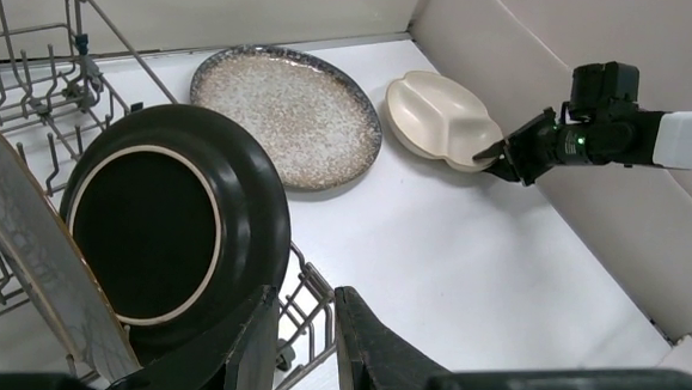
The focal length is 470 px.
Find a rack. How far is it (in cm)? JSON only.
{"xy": [47, 95], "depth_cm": 49.7}
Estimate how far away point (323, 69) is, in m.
0.738
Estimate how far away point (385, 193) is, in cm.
66.2
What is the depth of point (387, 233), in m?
0.624
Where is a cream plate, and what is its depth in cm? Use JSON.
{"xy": [436, 116], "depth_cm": 74.9}
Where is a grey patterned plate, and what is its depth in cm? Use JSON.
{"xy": [312, 119], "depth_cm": 68.1}
